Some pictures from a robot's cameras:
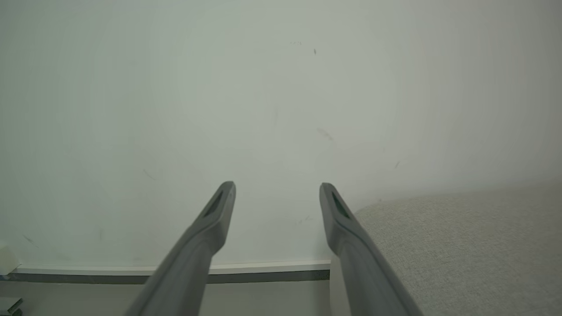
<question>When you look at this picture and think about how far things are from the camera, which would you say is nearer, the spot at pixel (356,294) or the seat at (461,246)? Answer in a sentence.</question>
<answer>The closer one is the spot at pixel (356,294).</answer>
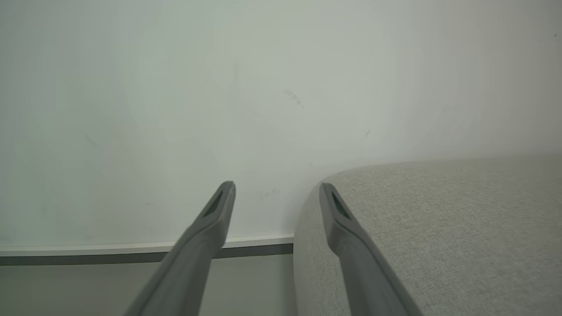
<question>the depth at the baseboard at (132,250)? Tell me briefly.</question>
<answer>Looks like 55.8 centimeters.</answer>
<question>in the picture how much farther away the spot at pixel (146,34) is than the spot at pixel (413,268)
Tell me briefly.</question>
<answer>About 17.1 centimeters further away.</answer>
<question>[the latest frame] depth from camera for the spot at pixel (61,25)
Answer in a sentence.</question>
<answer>It's roughly 33.1 centimeters from the lens.</answer>
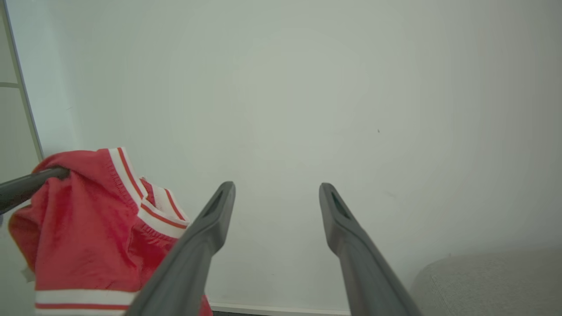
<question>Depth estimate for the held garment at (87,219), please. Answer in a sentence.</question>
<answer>The depth is 17.9 centimeters.</answer>
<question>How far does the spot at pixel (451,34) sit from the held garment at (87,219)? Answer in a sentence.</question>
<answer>They're about 67.6 centimeters apart.</answer>
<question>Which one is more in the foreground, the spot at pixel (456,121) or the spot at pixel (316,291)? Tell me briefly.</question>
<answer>The spot at pixel (456,121).</answer>
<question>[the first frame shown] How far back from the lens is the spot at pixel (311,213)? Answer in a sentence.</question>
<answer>The camera is 54.4 centimeters from the spot at pixel (311,213).</answer>
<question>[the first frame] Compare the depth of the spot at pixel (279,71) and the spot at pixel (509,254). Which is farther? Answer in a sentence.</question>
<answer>That would be the spot at pixel (279,71).</answer>
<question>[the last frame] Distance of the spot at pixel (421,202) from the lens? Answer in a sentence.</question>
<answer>It's roughly 52.6 centimeters from the lens.</answer>
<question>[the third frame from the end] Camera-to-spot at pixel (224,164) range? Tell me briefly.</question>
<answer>Approximately 49.5 centimeters.</answer>
